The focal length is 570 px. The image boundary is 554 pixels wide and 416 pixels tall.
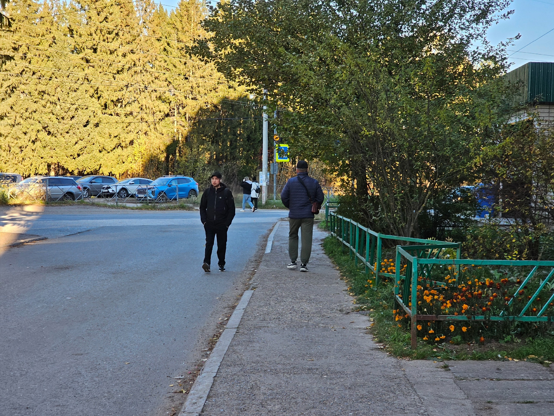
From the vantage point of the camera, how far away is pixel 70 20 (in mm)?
48688

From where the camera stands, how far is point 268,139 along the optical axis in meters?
56.7

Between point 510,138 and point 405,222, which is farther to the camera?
point 405,222

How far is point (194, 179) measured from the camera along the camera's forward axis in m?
45.5

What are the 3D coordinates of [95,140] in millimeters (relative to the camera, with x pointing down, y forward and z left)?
(-5743, 48438, 15398)

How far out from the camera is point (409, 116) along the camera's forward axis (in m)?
8.01

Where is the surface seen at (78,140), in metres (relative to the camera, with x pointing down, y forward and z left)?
(-5.65, 48.12, 16.68)

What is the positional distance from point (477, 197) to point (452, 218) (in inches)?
106

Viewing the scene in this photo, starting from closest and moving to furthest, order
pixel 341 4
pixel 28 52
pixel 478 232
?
pixel 478 232
pixel 341 4
pixel 28 52

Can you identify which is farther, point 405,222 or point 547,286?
point 405,222

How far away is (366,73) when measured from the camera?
8141 millimetres

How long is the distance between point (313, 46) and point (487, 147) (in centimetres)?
499

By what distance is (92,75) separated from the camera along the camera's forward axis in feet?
160

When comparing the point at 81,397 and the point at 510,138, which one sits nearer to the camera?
the point at 81,397

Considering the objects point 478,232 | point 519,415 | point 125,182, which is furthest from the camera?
point 125,182

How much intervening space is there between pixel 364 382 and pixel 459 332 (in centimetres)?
149

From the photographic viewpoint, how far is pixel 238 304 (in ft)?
24.4

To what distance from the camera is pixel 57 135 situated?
4772cm

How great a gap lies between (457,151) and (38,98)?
4625 centimetres

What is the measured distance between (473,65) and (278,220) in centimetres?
1332

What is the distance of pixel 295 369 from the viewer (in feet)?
15.8

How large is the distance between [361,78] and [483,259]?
9.73ft

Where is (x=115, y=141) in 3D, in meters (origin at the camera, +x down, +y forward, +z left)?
(-5.72, 49.16, 13.86)
